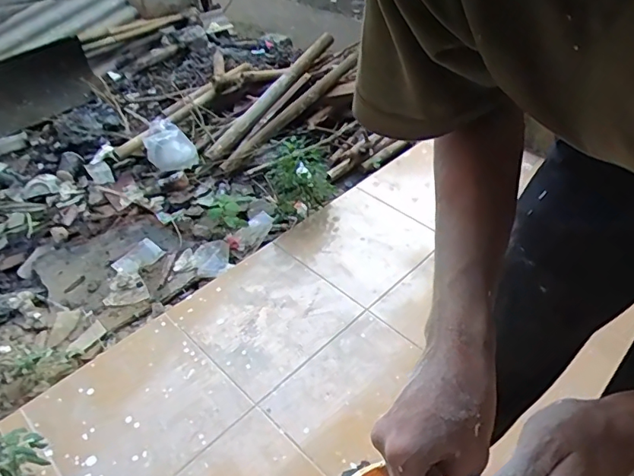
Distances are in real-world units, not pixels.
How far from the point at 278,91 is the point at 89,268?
0.996 m

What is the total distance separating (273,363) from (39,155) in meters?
1.255

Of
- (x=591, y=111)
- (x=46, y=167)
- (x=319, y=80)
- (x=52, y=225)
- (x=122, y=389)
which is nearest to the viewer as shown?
(x=591, y=111)

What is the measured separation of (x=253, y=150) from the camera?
1.877 metres

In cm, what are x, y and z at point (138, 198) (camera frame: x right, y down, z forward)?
(-62.1, -13.6, 172.4)

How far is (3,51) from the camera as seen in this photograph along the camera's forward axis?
82.91 inches

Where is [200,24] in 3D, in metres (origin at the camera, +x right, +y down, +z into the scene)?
(-0.632, -1.154, 2.680)

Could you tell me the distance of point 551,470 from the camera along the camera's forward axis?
0.890ft

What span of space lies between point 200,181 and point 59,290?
0.613 metres

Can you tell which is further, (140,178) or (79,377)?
(140,178)

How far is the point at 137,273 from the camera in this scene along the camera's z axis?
1495mm

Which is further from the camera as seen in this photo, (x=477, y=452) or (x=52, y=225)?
(x=52, y=225)

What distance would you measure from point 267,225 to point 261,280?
244mm

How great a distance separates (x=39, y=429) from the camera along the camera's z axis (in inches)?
43.88

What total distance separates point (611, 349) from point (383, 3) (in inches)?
25.09

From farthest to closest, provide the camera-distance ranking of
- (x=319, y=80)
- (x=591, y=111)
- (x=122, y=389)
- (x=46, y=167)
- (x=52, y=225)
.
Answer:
(x=319, y=80) → (x=46, y=167) → (x=52, y=225) → (x=122, y=389) → (x=591, y=111)

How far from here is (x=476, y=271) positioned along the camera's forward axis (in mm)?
359

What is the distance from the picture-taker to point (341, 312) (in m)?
1.365

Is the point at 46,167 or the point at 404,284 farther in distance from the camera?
the point at 46,167

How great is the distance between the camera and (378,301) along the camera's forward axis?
4.555ft

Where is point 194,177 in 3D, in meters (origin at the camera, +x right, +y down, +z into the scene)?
(-0.449, -0.222, 1.822)

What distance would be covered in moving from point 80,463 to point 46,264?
26.36 inches

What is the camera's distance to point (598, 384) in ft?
2.414
